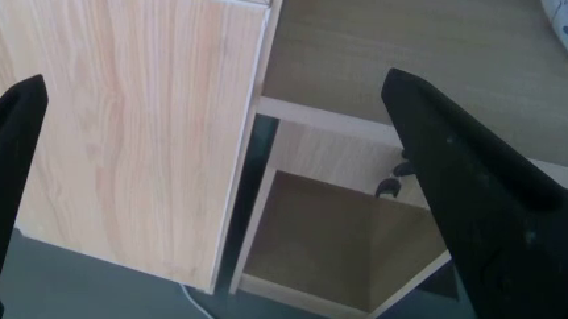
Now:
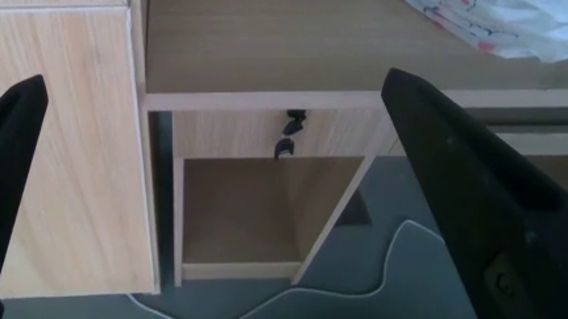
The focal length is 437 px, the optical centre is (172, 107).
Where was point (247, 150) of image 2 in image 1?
[346, 179]
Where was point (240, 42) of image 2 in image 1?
[369, 68]
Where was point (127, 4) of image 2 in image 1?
[268, 4]
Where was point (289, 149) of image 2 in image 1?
[393, 191]
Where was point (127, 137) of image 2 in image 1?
[228, 133]
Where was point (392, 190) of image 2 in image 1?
hidden
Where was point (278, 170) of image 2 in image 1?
[367, 211]
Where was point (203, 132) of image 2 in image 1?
[306, 148]
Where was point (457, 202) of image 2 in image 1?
on the gripper
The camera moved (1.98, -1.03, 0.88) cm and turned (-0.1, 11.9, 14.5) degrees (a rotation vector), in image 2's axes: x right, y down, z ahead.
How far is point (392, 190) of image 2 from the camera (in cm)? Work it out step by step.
Match in image 1: hidden, so can't triangulate
Depth ≈ 115.4 cm
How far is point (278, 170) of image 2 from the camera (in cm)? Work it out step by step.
Match in image 1: (367, 211)
Lens distortion: small
Without the rotation = (367, 211) rotated by (0.1, -11.9, -14.5) degrees = (285, 165)
Disparity in x = 285 - 278 = 7 px, too small to triangulate
Depth ≈ 105.1 cm
